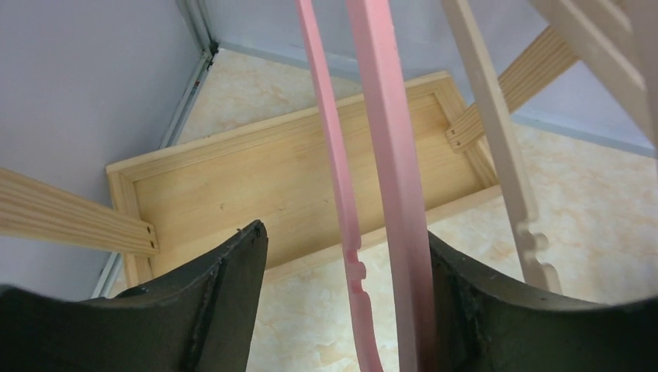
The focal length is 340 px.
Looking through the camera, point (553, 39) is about 34.7 cm away.
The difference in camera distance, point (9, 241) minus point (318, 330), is -12.2 cm.
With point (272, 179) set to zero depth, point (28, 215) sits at -28.9 cm.
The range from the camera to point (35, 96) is 34.0 cm.
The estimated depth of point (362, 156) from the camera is 57.1 cm.
